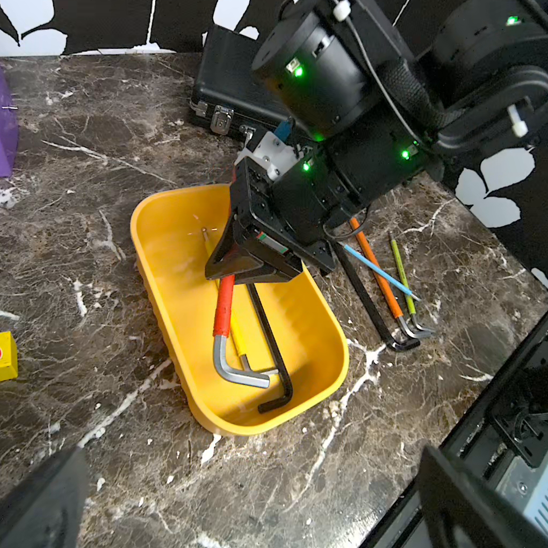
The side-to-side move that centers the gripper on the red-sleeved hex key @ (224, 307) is 1.1 inches to the left.
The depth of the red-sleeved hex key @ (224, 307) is 11.8 inches.
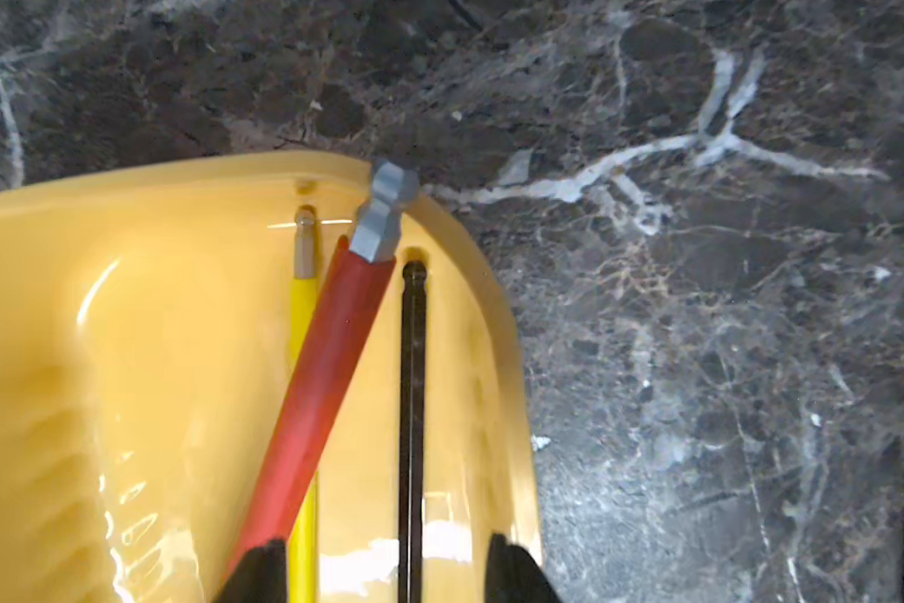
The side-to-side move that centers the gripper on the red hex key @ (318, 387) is 0.6 inches to the left.
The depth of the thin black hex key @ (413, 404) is 7.6 inches.
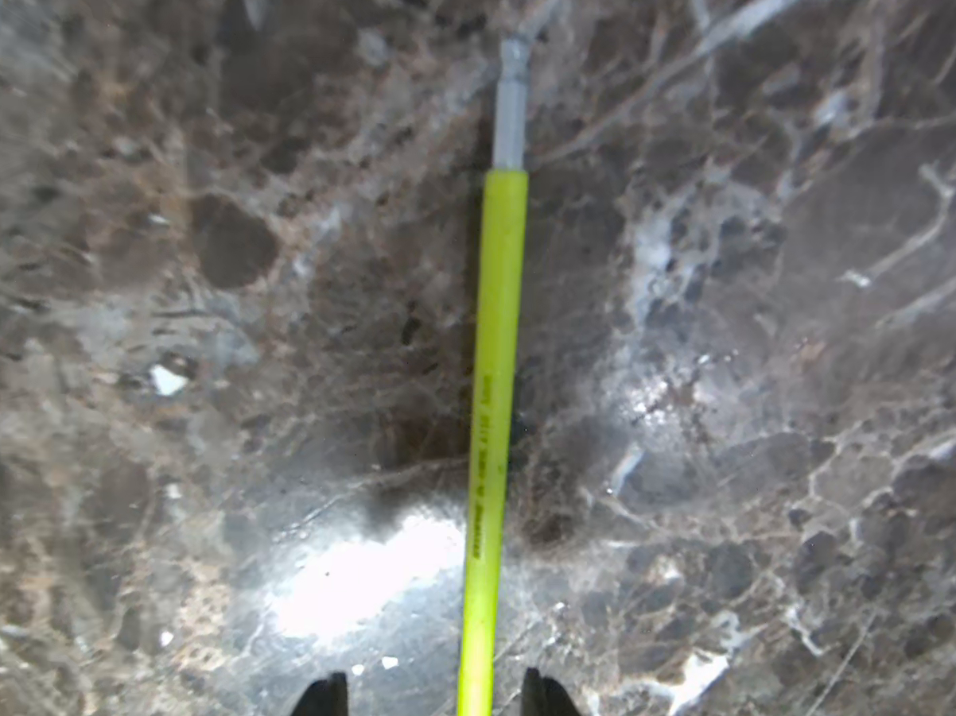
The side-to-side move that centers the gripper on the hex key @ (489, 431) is 0.4 inches to the right.
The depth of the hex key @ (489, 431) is 4.0 inches.
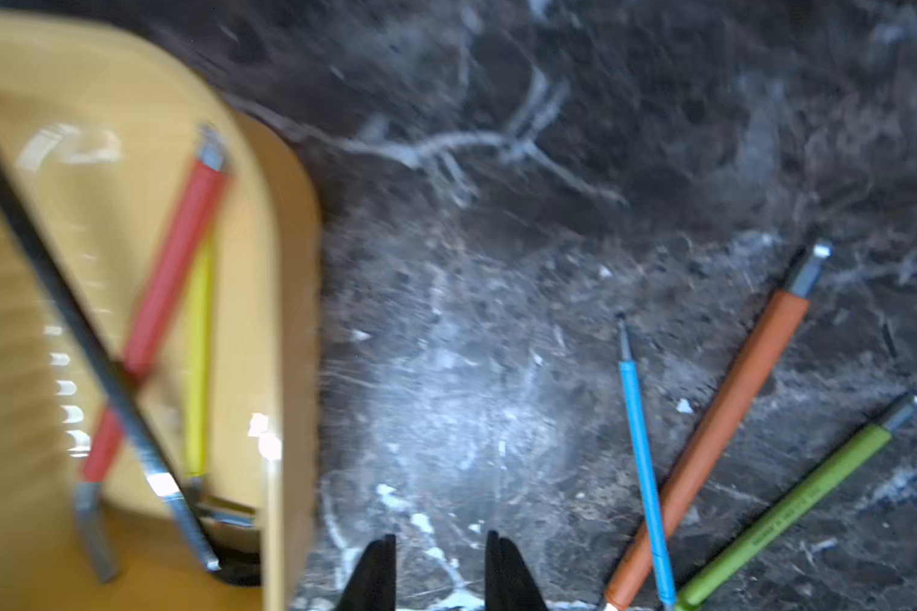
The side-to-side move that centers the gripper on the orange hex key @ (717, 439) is 4.8 inches to the right.
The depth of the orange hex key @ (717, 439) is 7.1 inches.
